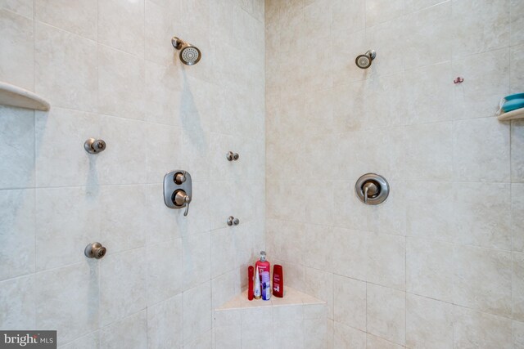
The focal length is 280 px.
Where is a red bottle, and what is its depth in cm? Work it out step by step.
Position in the image: (262, 266)
Edges: (261, 293), (263, 251)
Size in the image = √((263 - 261)² + (293 - 251)²) = 42 px
True size ≈ 23.6 cm
Distance = focal length × true size / size in the image = 280 × 23.6 / 42 = 157.3 cm
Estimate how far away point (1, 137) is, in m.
0.869
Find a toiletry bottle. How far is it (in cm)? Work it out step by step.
Position in the image: (250, 282)
Edges: (250, 266), (250, 300)
Size in the image = 300 - 266 = 34 px
True size ≈ 19.0 cm
Distance = focal length × true size / size in the image = 280 × 19.0 / 34 = 156.5 cm
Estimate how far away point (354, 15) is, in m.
1.398
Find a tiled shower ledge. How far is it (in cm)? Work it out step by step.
Position in the image: (273, 302)
Edges: (216, 308), (323, 301)
Size in the image = √((323 - 216)² + (308 - 301)²) = 107 px
True size ≈ 58.4 cm
Distance = focal length × true size / size in the image = 280 × 58.4 / 107 = 152.8 cm
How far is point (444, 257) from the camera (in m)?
1.180
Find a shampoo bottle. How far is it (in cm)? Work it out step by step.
Position in the image: (257, 285)
Edges: (255, 267), (257, 298)
Size in the image = √((257 - 255)² + (298 - 267)²) = 31 px
True size ≈ 17.2 cm
Distance = focal length × true size / size in the image = 280 × 17.2 / 31 = 155.4 cm
